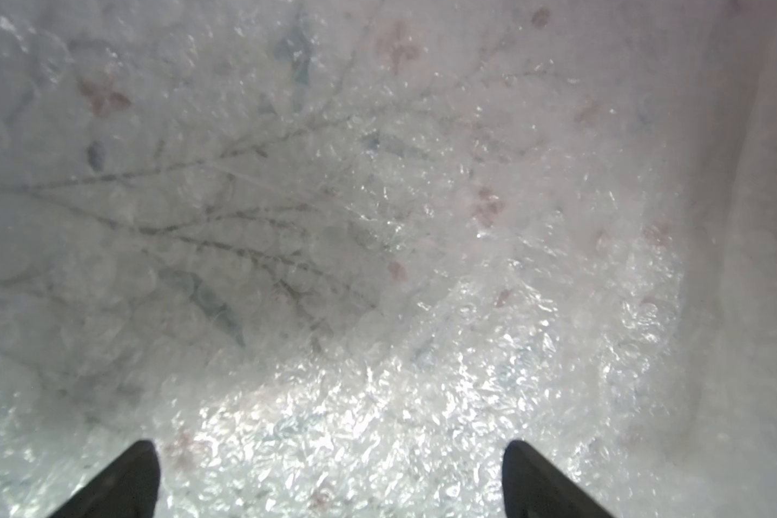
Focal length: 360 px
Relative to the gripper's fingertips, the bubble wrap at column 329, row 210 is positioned 0 cm to the left, 5 cm up and 5 cm forward.
